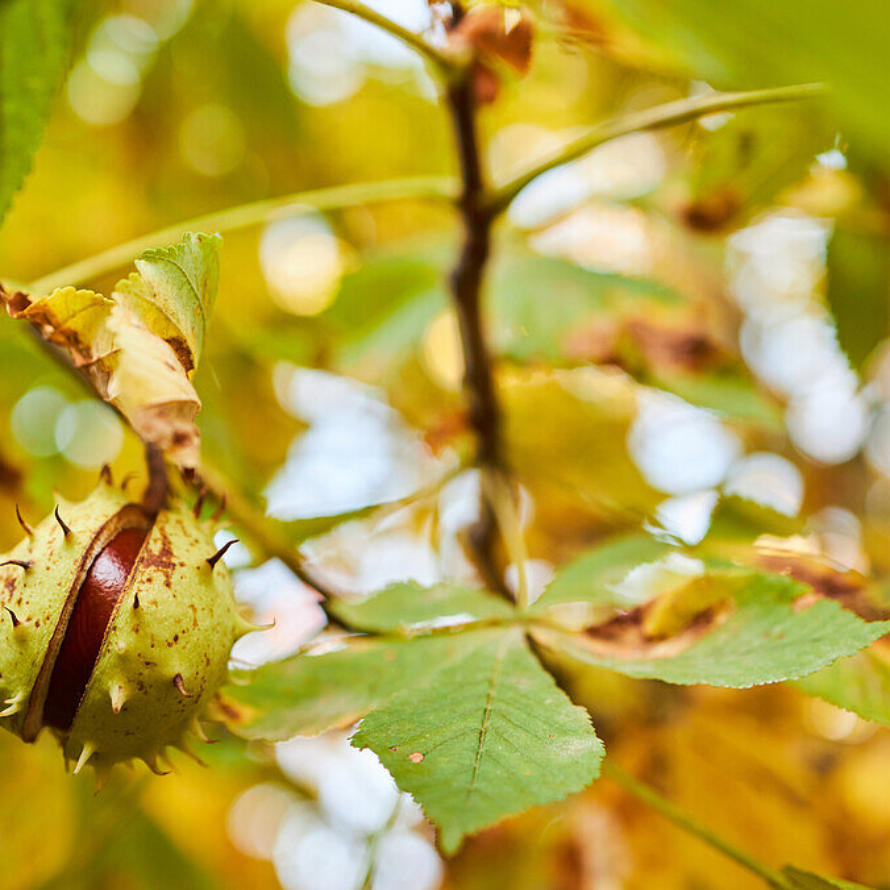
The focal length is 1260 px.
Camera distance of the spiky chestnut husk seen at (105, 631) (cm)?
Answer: Maybe 21.3cm.
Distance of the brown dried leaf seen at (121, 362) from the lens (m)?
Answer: The brown dried leaf seen at (121, 362) sits about 0.191m away.
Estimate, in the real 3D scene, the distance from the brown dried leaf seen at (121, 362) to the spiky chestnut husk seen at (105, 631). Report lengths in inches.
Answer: Estimated: 2.0in.
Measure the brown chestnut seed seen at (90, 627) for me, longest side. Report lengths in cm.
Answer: It's about 3.7cm long.
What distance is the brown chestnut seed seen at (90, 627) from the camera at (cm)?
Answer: Looks like 21.5cm.
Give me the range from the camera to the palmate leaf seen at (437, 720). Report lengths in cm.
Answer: 21.2cm or so.
